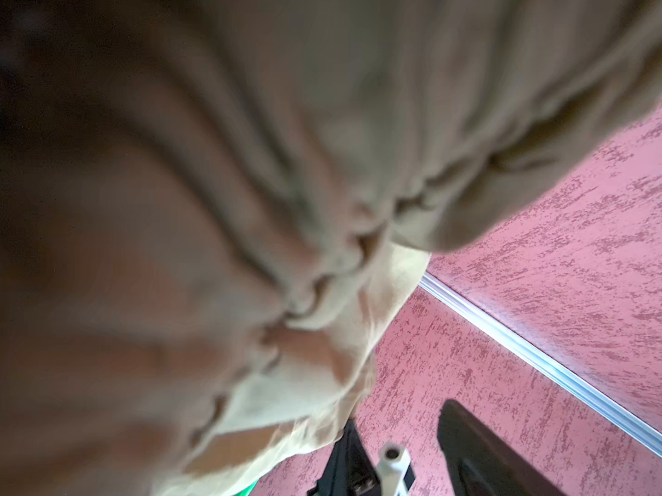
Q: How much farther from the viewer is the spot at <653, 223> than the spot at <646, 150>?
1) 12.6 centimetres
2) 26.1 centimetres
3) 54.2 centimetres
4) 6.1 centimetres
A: 4
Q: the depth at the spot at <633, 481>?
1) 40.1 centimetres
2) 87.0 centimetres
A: 2
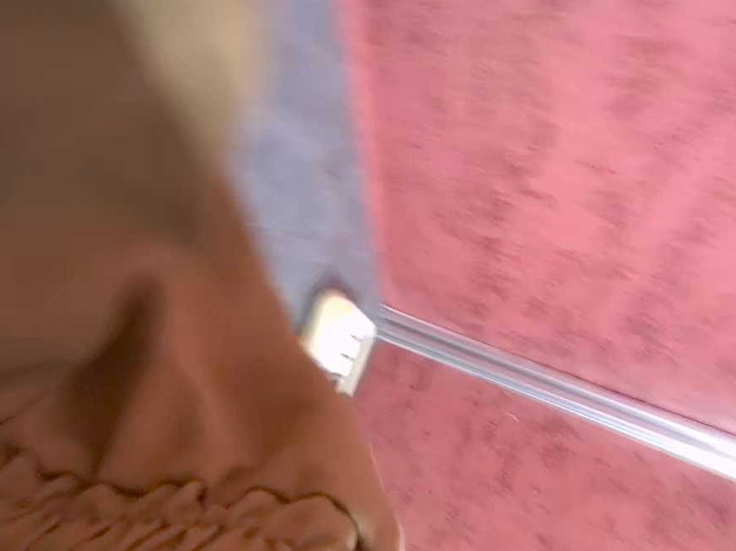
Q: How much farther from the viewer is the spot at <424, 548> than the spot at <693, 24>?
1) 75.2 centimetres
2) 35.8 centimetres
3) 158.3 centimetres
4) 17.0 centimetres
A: 2
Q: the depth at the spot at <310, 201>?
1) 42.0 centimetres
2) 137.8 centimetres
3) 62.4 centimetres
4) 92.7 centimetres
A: 1
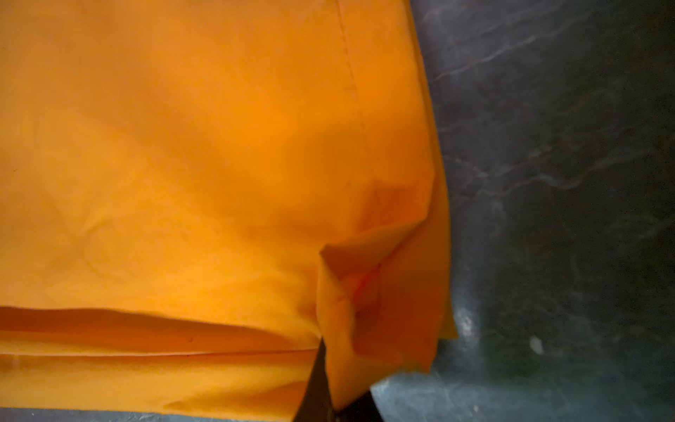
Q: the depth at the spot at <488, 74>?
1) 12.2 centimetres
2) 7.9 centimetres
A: 2
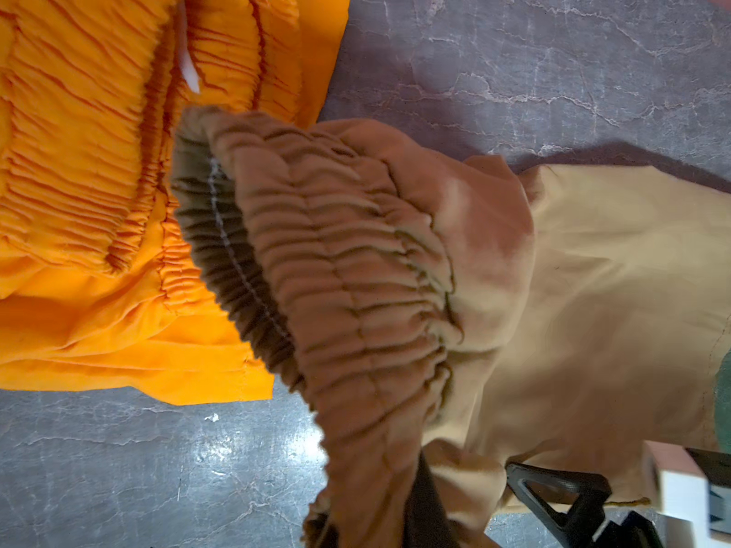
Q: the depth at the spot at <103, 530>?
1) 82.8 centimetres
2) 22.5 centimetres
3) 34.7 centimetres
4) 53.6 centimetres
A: 2
